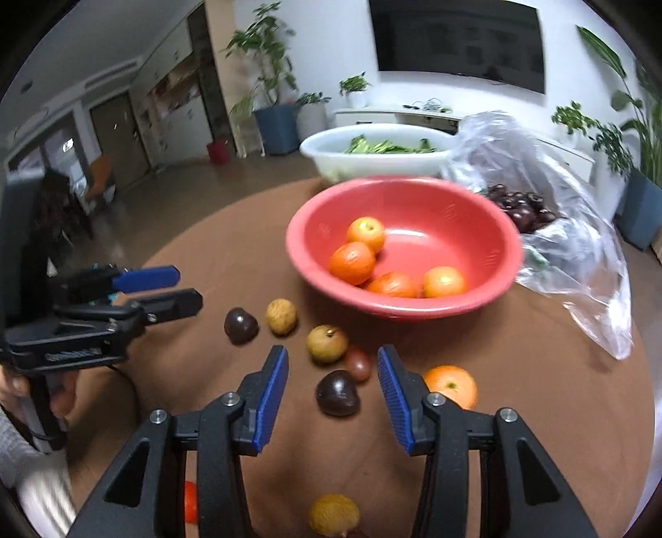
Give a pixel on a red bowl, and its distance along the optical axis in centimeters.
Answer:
(447, 215), 24.2 centimeters

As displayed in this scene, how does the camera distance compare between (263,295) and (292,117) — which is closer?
(263,295)

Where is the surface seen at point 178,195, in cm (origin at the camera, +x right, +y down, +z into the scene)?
(-158.9, -94.8, 216.3)

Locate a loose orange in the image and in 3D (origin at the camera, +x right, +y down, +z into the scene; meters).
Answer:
[451, 385], at (0.067, 0.056, 0.124)

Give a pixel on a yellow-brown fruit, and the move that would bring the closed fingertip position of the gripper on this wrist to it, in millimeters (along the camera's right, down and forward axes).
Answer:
(327,344), offset (-4, 1, 34)

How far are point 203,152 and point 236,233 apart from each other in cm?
361.4

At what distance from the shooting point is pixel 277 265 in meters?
0.266

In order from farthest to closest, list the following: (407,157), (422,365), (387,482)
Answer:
(407,157), (422,365), (387,482)

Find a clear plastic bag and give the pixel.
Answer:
(559,199)

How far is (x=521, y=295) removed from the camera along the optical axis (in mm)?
191

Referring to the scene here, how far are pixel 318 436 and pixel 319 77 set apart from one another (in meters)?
2.530

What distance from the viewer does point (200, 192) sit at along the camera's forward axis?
2044 mm

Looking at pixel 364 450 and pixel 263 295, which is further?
pixel 263 295

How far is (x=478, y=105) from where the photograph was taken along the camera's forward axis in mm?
1319

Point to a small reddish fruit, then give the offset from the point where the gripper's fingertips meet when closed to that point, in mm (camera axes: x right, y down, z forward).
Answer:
(358,364), offset (16, 14, 29)

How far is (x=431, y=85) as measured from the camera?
1405 mm

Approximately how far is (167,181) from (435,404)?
13.063 feet

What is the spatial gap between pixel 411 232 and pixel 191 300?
22.5cm

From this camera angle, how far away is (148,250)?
1501mm

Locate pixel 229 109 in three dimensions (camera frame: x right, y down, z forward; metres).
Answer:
(-1.172, -2.020, 2.202)

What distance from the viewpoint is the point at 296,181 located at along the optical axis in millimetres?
1738

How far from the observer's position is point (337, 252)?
0.701 ft

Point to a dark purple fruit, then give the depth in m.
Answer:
(241, 326), 0.190 m
